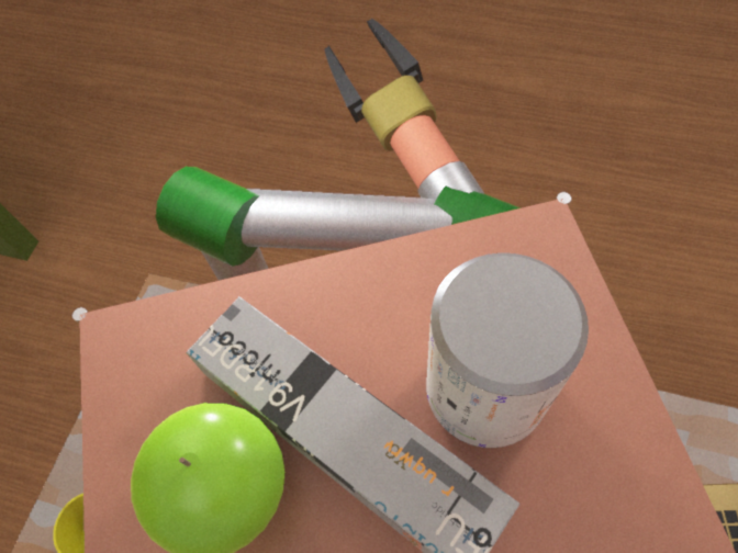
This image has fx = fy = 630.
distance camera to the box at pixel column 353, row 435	13.5 in
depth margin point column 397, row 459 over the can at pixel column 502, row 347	1.9 in
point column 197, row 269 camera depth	80.2 in
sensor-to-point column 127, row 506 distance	14.6 in
